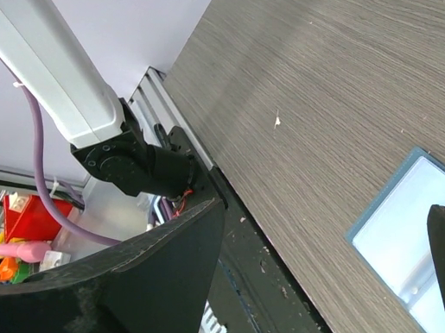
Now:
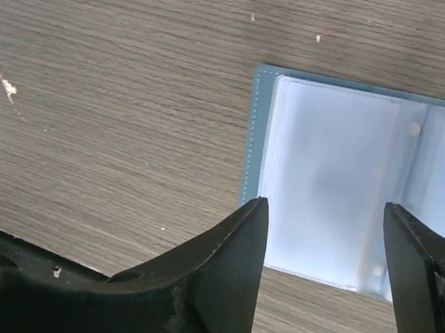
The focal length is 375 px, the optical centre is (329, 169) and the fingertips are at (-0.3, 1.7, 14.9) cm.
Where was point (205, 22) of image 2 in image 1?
[378, 124]
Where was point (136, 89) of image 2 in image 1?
[331, 143]
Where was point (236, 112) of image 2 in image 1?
[371, 173]
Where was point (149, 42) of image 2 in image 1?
[349, 124]
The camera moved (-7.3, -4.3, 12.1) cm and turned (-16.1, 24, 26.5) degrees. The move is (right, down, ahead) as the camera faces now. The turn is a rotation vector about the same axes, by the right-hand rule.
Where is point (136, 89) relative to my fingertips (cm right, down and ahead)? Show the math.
In image 1: (331, 143)
Lens distortion: small
Corrected for the turn = (331, 143) rotated by (16.1, -24, -26.5) degrees = (123, 69)
Disparity in y = 69 - 89 = -20 px
Pixels from centre = 69 - 169 = -100 px
Depth = (focal length · move down - pixels from centre · move ahead) / disparity = (375 · (-4.3) - (-100) · 12.1) / (-20) = (-1612.5 - (-1210)) / (-20) = -402.5 / (-20) = 20.1 cm
Right of the camera = (x - centre x) · depth / focal length = (136 - 329) · 20.1 / 375 = -10.3 cm
Down from the camera = (y - centre y) · depth / focal length = (89 - 169) · 20.1 / 375 = -4.3 cm
From the fingertips = (right, down, depth) - fingertips = (-10.3, -4.3, 20.1) - (-0.3, 1.7, 14.9) = (-10.0, -6.0, 5.2) cm
Is that point where the fingertips would close? no
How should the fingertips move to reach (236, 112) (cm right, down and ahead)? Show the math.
In image 1: (371, 173)
Lens distortion: small
Corrected for the turn = (371, 173) rotated by (16.1, -24, -26.5) degrees = (184, 83)
Disparity in x = 184 - 236 = -52 px
Pixels from centre = 184 - 329 = -145 px
Depth = (focal length · move right - pixels from centre · move ahead) / disparity = (375 · (-7.3) - (-145) · 12.1) / (-52) = (-2737.5 - (-1754.5)) / (-52) = -983 / (-52) = 18.9 cm
Right of the camera = (x - centre x) · depth / focal length = (236 - 329) · 18.9 / 375 = -4.7 cm
Down from the camera = (y - centre y) · depth / focal length = (112 - 169) · 18.9 / 375 = -2.9 cm
From the fingertips = (right, down, depth) - fingertips = (-4.7, -2.9, 18.9) - (-0.3, 1.7, 14.9) = (-4.4, -4.6, 4.0) cm
Is that point where the fingertips would close? no
